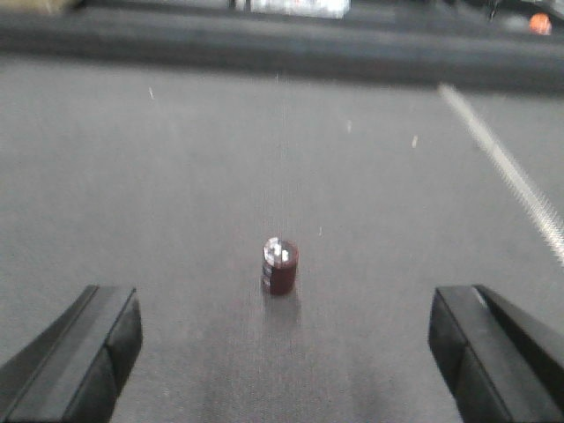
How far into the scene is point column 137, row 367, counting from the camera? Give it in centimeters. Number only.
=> 32.1
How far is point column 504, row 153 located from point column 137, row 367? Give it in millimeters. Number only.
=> 541
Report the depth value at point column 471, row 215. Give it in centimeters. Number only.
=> 49.7
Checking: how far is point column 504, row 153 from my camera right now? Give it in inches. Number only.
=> 24.1
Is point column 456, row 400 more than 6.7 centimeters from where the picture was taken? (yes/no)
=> Yes
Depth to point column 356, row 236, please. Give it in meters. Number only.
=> 0.453
